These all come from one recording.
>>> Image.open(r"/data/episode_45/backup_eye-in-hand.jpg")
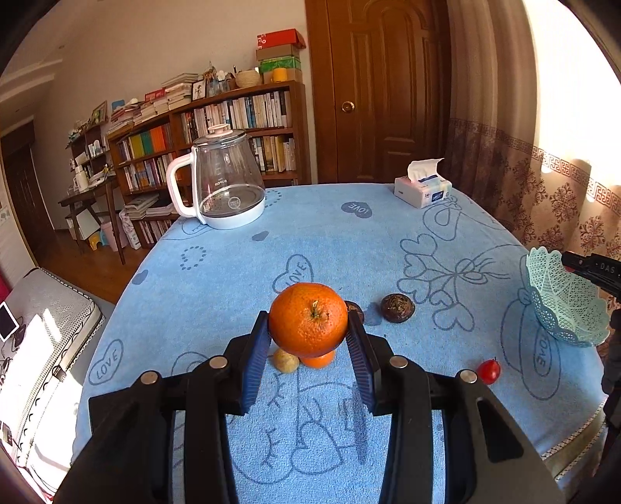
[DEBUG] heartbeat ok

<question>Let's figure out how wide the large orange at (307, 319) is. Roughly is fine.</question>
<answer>roughly 4 cm</answer>
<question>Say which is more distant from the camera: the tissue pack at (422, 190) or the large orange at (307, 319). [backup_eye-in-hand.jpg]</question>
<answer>The tissue pack lies farther out.</answer>
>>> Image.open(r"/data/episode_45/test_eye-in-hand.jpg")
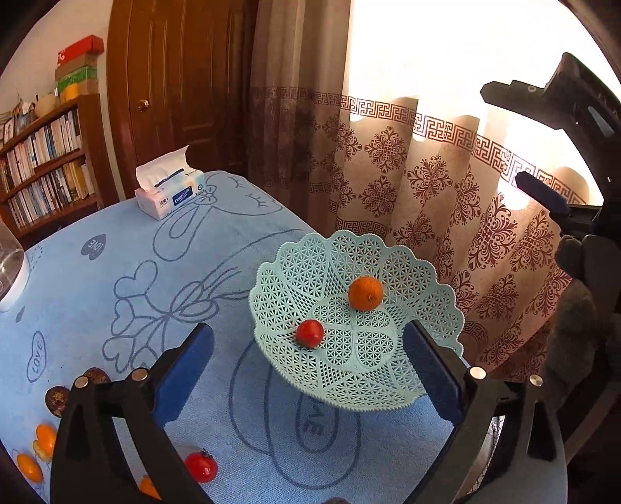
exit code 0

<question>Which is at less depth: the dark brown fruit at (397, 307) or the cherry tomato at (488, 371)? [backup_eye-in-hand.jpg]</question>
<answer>Should be the cherry tomato.</answer>
